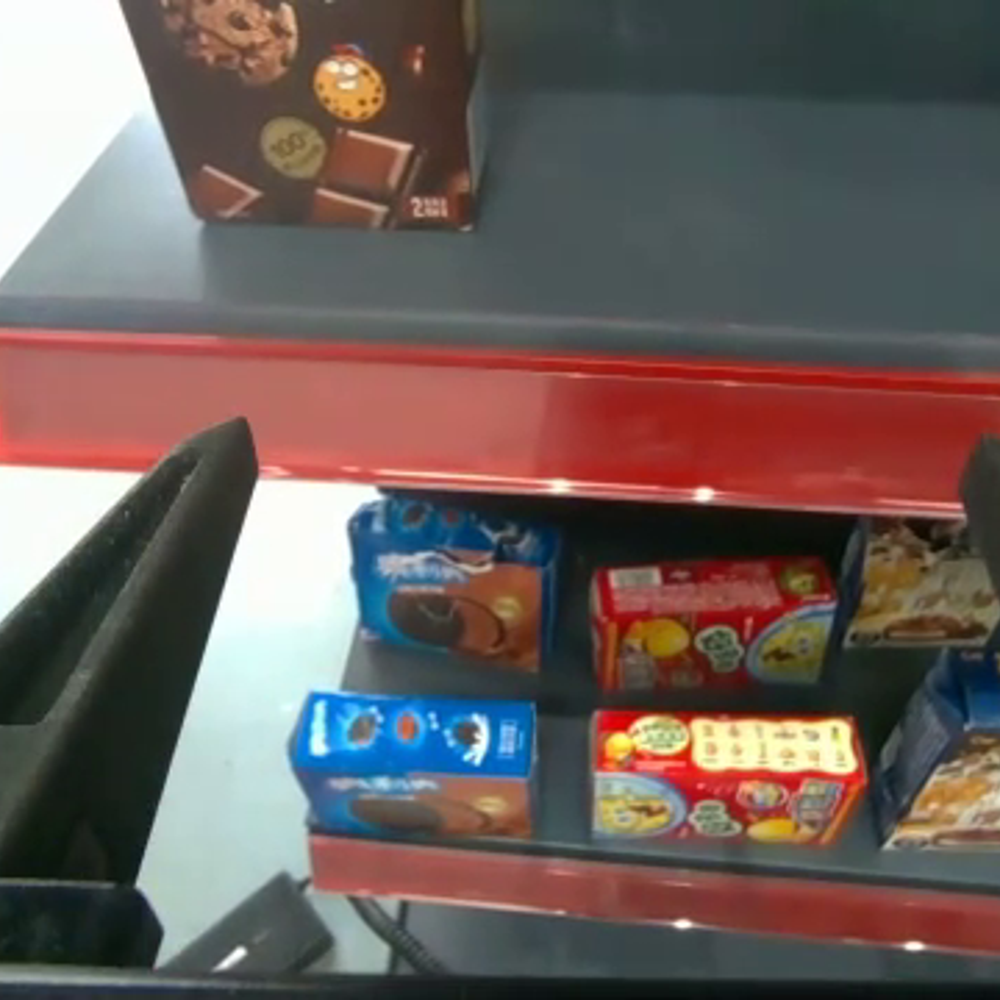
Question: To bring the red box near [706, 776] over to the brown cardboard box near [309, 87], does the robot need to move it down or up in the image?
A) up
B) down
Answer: A

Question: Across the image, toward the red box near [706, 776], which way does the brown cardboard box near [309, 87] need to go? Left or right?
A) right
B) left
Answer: A

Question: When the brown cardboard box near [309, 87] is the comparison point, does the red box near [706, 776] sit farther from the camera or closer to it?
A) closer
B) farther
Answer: B

